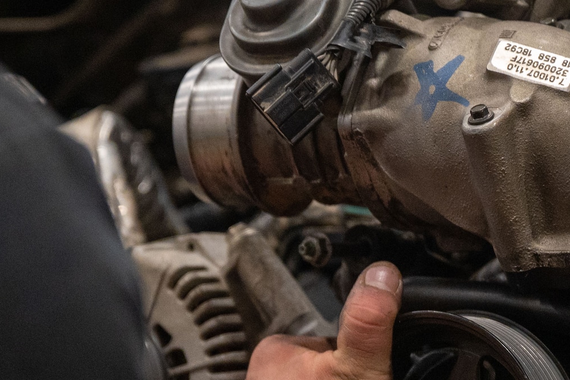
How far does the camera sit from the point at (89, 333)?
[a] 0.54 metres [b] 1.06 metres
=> [a] 0.54 metres
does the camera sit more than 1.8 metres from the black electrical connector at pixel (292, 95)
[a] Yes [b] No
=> [b] No
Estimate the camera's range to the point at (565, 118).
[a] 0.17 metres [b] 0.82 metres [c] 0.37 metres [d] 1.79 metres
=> [b] 0.82 metres
